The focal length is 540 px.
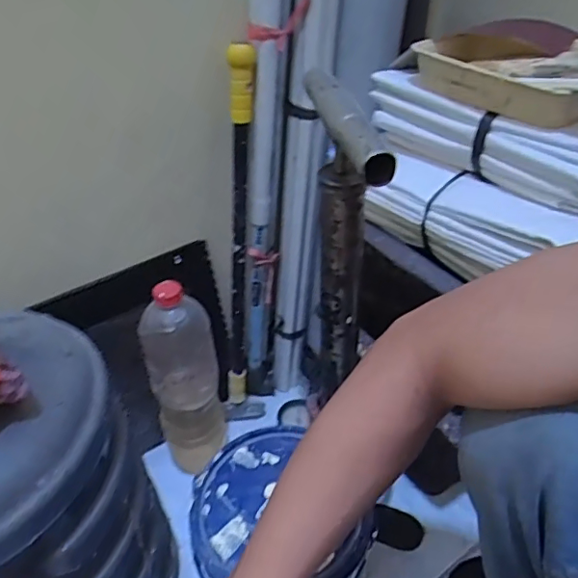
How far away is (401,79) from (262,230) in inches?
10.09

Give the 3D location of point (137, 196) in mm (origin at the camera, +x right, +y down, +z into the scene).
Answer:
(-192, -118, 685)

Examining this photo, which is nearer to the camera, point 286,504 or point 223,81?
point 286,504

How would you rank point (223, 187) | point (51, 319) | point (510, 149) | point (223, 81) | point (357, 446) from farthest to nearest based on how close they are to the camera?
1. point (223, 187)
2. point (223, 81)
3. point (51, 319)
4. point (510, 149)
5. point (357, 446)

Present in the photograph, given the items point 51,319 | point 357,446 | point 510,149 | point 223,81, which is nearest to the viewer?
point 357,446

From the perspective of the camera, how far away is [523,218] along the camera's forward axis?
45.8 centimetres

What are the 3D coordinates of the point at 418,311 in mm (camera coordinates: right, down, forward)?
(84, 15, 351)

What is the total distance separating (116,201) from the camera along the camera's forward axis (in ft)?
2.245

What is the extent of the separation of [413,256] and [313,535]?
0.299 metres

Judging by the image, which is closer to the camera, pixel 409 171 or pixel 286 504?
pixel 286 504

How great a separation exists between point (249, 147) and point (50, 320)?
29.7 centimetres

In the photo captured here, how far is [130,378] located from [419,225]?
451 mm

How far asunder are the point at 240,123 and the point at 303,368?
429 mm

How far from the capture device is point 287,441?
59.6cm

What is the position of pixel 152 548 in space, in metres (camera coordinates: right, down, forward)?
(-0.144, 0.273, 0.569)

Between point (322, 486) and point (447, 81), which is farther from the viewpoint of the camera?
point (447, 81)

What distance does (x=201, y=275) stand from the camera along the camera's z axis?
753 millimetres

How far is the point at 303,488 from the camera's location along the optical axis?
34.3cm

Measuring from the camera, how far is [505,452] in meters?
0.290

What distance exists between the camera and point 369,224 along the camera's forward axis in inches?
23.07

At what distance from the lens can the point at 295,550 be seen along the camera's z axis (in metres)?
0.342

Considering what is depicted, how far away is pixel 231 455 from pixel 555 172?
0.416 m

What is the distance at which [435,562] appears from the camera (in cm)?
67.8
